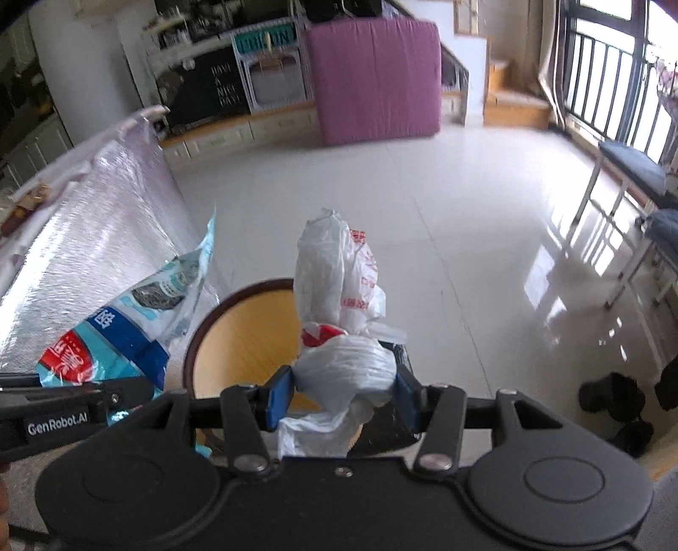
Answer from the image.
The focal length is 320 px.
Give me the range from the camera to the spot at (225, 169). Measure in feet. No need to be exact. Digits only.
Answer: 6
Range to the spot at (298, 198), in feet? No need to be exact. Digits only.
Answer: 5
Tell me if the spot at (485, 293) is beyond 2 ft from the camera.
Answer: Yes
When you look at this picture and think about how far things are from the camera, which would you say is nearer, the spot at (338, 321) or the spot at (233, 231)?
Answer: spot at (338, 321)
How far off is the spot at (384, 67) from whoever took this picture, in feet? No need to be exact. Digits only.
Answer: 5
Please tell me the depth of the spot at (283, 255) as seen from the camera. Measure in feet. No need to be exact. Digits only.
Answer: 4
